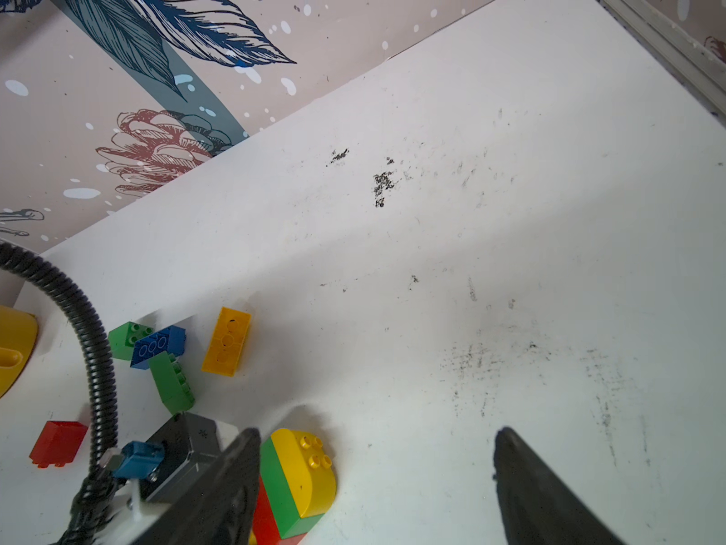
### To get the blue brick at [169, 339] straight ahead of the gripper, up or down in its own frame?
Down

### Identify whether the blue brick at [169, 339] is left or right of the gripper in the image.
Left

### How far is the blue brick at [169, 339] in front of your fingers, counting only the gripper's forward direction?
About 23.1 cm

